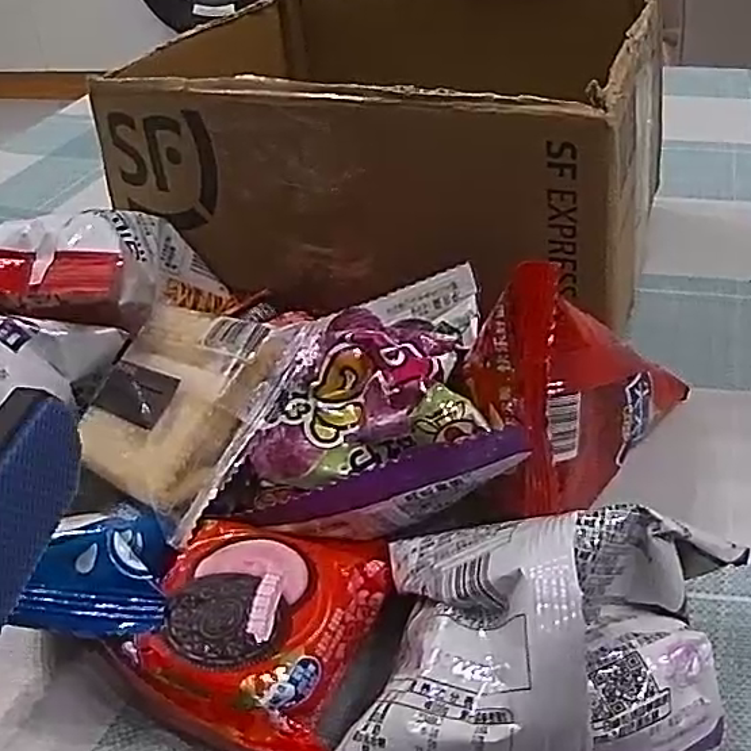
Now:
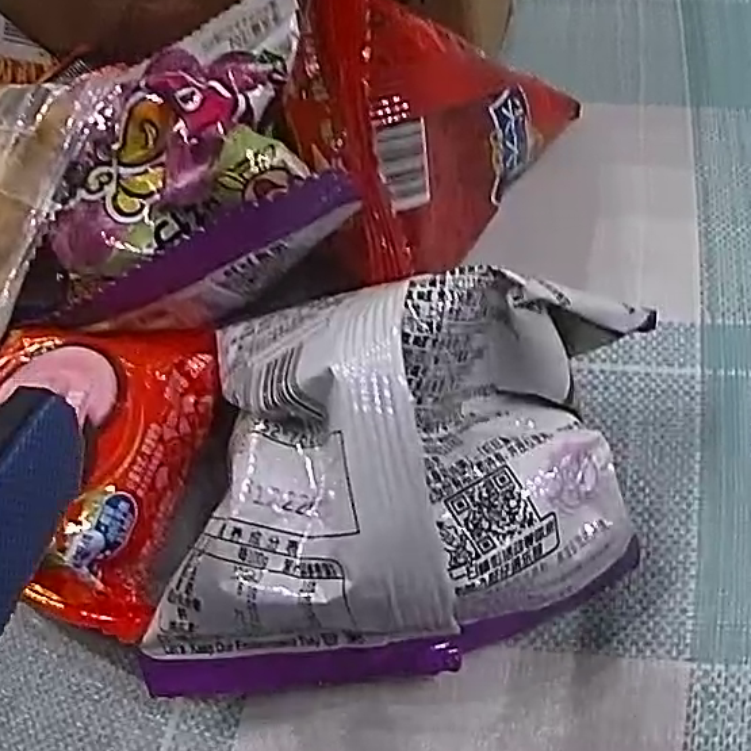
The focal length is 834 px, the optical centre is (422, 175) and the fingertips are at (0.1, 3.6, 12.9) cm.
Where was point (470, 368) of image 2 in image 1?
[611, 581]
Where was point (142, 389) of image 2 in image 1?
[329, 580]
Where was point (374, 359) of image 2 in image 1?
[554, 566]
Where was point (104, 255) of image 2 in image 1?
[300, 470]
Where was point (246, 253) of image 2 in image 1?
[429, 484]
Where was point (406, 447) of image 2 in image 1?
[574, 630]
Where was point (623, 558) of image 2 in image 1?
[711, 734]
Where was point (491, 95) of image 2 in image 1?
[628, 378]
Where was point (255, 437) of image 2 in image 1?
[443, 619]
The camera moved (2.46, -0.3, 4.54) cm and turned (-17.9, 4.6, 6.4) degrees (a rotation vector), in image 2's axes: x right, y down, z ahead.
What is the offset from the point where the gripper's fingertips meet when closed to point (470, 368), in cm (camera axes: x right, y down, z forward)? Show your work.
In image 1: (611, 581)
Lens distortion: too large to triangulate
Depth by eye ≈ 13.2 cm
Right of the camera = (x - centre x) * depth / focal length = (470 - 422) * 13.2 / 834 = 0.8 cm
Down from the camera = (y - centre y) * depth / focal length = (368 - 175) * 13.2 / 834 = 3.1 cm
Offset = (right, down, depth) - fingertips = (0.8, 3.1, 13.2) - (0.1, 3.6, 12.9) = (0.7, -0.5, 0.3) cm
Would closing now pinch that exact spot? yes
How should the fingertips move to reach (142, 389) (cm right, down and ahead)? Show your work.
In image 1: (329, 580)
Lens distortion: too large to triangulate
Depth by eye ≈ 15.1 cm
Right of the camera ≈ -5.4 cm
Down from the camera ≈ 4.1 cm
Offset = (right, down, depth) - fingertips = (-5.4, 4.1, 15.1) - (0.1, 3.6, 12.9) = (-5.5, 0.5, 2.2) cm
Would closing now pinch that exact spot? no
